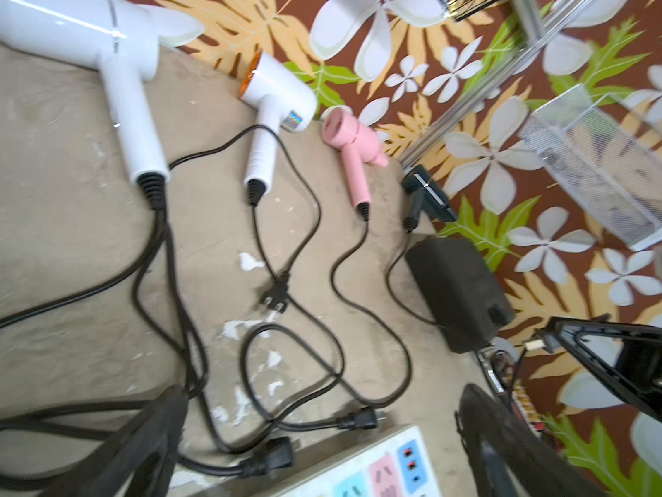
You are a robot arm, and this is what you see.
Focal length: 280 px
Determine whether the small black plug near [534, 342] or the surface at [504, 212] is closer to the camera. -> the small black plug near [534, 342]
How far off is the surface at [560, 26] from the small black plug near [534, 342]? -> 71.4cm
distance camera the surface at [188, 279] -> 25.1cm
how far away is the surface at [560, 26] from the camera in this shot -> 61.1cm
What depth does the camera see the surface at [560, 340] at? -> 25.4cm
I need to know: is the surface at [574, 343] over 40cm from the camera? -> no
